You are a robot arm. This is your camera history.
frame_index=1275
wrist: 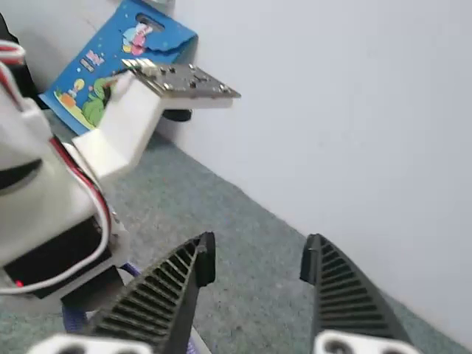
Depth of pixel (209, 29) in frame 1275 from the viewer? Around 56.3 cm
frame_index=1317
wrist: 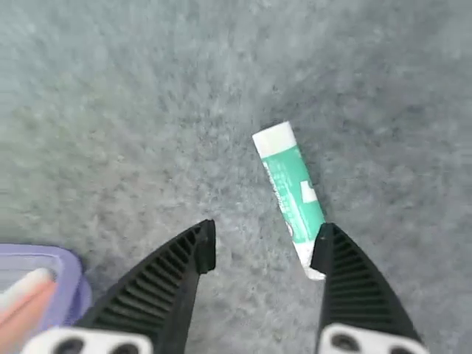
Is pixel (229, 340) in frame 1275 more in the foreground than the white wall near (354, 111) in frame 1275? Yes
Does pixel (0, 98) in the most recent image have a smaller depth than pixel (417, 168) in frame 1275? Yes
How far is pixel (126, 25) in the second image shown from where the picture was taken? Around 17.9 cm
